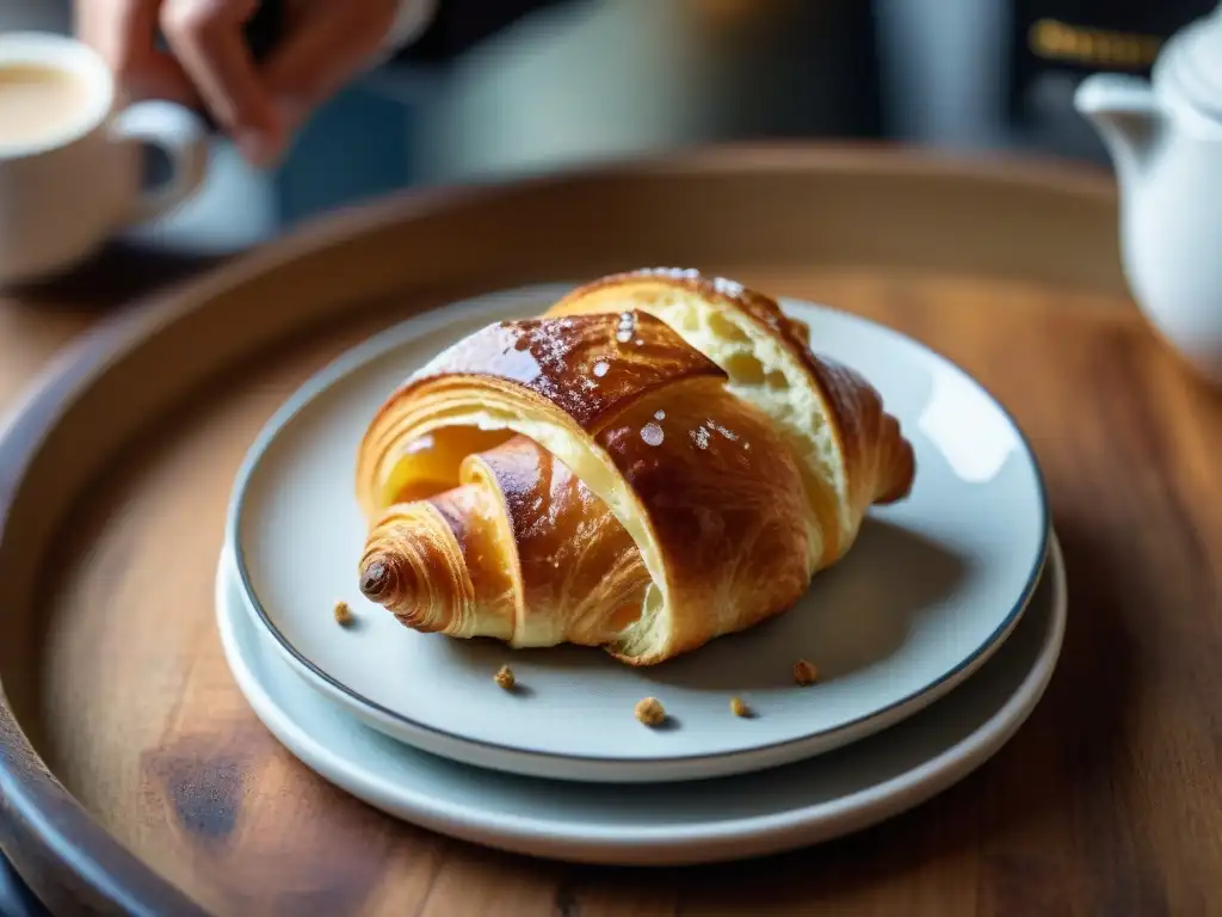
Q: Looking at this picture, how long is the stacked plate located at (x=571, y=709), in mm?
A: 209 millimeters
